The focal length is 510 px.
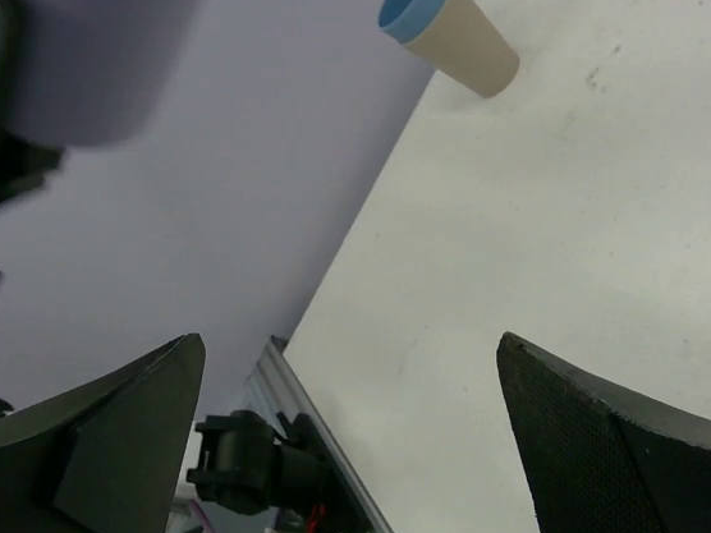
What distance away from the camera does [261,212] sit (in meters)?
0.744

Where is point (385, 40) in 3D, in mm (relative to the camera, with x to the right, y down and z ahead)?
(44, -335, 742)

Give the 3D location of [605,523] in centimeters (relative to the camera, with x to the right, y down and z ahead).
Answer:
(4.3, 4.5, 8.6)

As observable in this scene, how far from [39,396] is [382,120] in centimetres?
64.0

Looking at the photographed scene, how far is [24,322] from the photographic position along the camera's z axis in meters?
0.659

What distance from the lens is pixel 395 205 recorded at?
0.681m

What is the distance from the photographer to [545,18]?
574mm

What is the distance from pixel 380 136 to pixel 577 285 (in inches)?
18.08

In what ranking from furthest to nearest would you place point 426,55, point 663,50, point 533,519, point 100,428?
point 426,55 > point 663,50 > point 533,519 > point 100,428

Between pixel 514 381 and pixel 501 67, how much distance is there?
52.0 centimetres

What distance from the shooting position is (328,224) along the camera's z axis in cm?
79.2

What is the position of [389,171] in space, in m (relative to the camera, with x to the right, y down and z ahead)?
(0.049, -0.138, 0.734)

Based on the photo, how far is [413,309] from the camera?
1.852ft

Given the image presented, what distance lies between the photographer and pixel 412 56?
76.7 cm

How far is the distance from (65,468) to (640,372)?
1.171 feet

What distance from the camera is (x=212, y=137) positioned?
68.6 centimetres

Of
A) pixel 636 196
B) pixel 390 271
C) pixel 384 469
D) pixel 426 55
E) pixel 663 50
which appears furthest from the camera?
pixel 390 271

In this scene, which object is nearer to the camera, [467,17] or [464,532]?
[464,532]

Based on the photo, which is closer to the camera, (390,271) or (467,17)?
(467,17)

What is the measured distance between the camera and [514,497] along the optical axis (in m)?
0.377

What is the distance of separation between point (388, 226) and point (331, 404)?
0.793ft

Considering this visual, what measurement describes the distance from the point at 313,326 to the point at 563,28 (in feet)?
1.602

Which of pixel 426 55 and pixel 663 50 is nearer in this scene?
pixel 663 50
